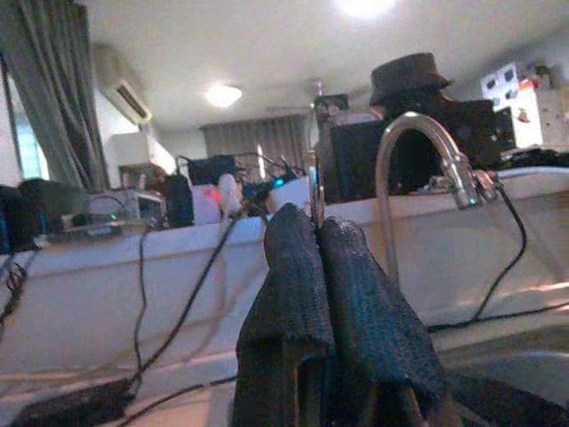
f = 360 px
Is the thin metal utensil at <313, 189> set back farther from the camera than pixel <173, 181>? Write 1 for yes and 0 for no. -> 0
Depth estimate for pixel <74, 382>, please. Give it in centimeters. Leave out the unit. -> 49.6
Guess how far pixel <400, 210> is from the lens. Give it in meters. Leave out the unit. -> 0.570
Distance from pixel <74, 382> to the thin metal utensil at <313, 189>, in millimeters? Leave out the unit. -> 550
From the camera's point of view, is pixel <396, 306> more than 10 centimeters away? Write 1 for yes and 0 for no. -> 0
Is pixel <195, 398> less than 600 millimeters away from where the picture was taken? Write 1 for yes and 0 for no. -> 1
